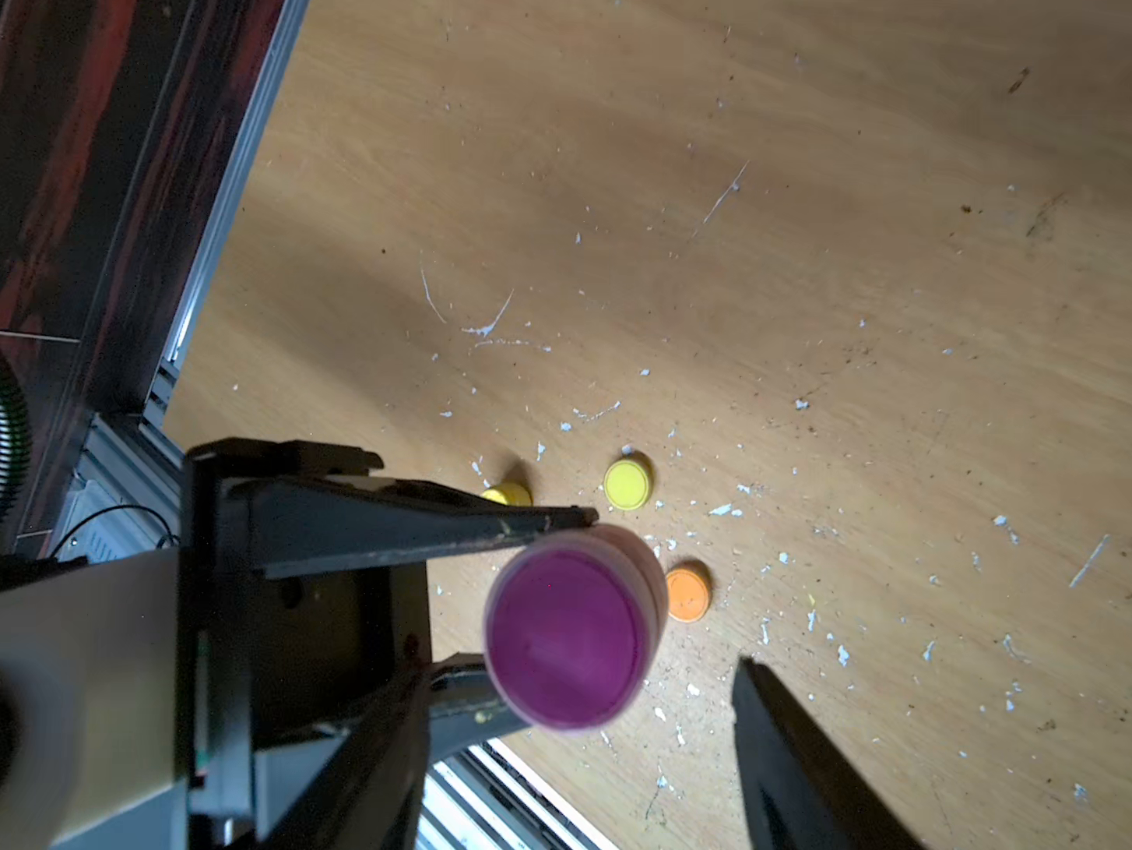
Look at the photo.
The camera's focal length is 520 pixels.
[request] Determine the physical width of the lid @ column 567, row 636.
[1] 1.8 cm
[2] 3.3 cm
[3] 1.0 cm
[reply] 2
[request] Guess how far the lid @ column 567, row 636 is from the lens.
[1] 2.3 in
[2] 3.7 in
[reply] 2
